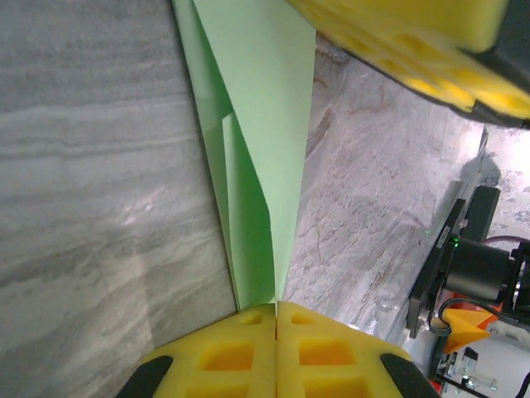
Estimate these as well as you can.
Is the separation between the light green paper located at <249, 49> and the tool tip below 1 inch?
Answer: No
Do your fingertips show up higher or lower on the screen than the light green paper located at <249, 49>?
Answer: Lower
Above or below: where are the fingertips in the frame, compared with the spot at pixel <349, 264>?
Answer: Below
